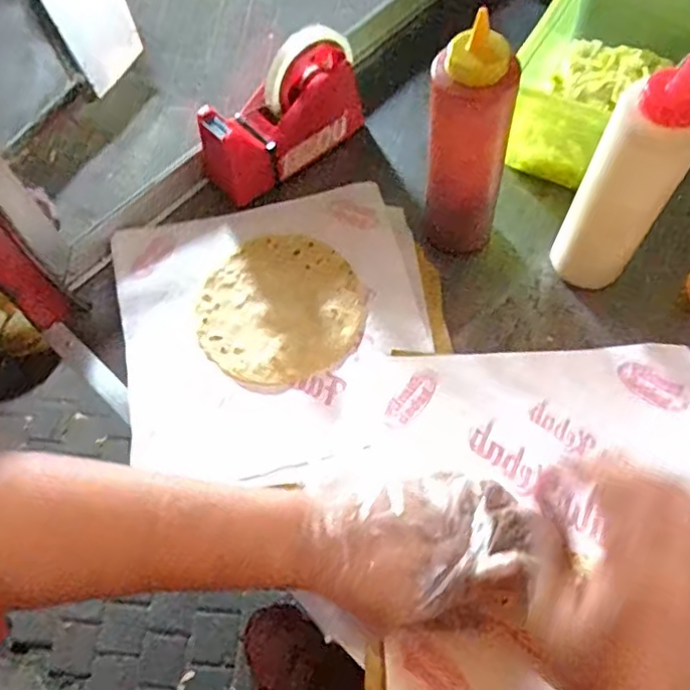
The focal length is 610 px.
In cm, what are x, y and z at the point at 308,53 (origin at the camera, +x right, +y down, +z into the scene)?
(-3.2, -25.2, 53.2)

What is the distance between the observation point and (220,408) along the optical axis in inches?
19.26

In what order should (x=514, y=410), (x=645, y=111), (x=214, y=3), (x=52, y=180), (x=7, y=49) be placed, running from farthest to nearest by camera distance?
(x=214, y=3), (x=52, y=180), (x=7, y=49), (x=514, y=410), (x=645, y=111)

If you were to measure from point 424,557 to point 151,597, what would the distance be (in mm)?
227

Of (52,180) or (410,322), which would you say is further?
(52,180)

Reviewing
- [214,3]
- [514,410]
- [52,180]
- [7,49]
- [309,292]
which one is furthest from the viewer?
[214,3]

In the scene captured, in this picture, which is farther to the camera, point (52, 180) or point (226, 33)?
point (226, 33)

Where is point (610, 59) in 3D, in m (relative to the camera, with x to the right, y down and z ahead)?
(0.262, -0.282, 0.608)

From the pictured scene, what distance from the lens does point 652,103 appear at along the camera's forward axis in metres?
0.372

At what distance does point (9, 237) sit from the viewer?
0.465 m

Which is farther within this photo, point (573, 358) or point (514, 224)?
point (514, 224)

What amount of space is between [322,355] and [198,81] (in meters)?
1.874

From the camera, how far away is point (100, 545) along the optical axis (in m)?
0.358

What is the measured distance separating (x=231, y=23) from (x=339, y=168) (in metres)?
1.821

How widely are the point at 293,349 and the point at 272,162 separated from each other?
18.0cm

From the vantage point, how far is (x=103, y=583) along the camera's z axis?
366 millimetres

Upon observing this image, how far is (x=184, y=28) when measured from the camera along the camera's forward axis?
2038 mm

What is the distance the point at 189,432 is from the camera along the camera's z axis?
18.79 inches

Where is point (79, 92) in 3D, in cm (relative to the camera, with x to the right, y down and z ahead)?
(-74.3, -70.9, 172.4)

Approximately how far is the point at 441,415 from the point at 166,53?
6.283 feet

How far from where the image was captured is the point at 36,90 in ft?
5.012

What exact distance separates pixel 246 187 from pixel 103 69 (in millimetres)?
1491

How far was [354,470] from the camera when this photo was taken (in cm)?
45.9
